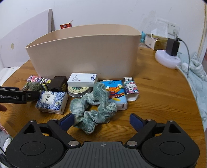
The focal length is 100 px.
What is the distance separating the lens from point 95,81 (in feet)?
0.643

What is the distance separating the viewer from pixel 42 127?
2.89 inches

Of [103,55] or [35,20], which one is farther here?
[35,20]

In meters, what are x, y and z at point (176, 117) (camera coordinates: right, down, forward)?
(0.156, 0.066, 0.159)

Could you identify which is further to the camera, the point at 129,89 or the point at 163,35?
the point at 163,35

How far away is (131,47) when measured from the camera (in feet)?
0.585

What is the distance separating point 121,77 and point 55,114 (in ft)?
0.552

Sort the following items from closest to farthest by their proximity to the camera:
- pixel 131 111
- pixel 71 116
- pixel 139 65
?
1. pixel 71 116
2. pixel 131 111
3. pixel 139 65

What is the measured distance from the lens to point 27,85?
19.8 centimetres

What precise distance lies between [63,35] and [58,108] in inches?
12.03

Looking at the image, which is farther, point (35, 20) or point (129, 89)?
point (35, 20)

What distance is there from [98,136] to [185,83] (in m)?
0.302

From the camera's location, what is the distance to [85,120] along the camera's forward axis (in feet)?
0.467

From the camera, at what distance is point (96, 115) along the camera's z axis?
150 millimetres

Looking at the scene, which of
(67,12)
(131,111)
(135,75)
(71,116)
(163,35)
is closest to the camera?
(71,116)

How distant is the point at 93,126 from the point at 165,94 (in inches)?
7.37

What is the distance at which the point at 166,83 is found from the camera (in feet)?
0.793

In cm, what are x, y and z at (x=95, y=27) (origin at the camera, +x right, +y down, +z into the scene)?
(-2.9, -20.9, 32.3)

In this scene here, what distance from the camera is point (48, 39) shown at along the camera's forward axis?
298 millimetres

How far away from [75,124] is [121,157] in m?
0.118

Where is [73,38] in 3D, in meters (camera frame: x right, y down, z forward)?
(-0.054, -0.085, 0.162)

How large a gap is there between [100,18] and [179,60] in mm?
556

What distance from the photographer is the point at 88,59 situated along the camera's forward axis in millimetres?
195
